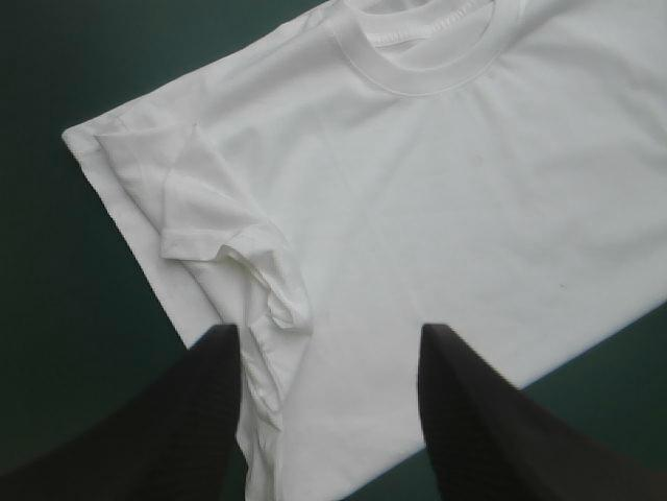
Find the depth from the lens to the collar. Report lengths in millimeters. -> about 402 millimeters
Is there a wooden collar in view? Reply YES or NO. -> NO
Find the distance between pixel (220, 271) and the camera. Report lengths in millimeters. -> about 350 millimeters
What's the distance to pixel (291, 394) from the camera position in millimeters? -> about 341 millimeters
